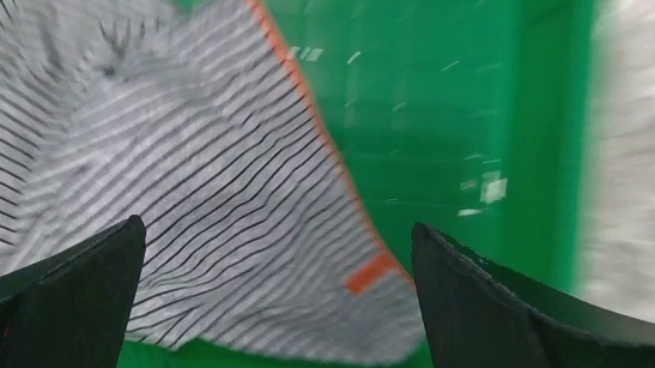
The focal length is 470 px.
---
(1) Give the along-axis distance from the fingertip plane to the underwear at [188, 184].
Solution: 5.7cm
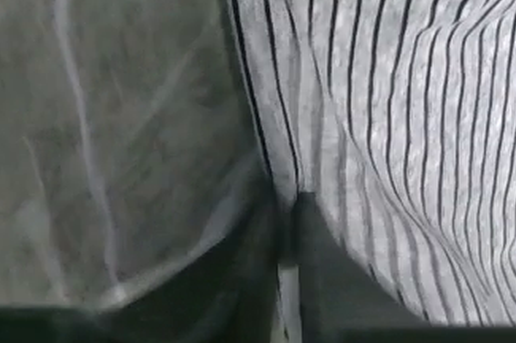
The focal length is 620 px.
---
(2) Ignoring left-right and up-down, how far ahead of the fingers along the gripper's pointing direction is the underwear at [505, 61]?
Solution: 4.5cm
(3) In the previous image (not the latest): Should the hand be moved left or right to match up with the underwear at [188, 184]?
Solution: left
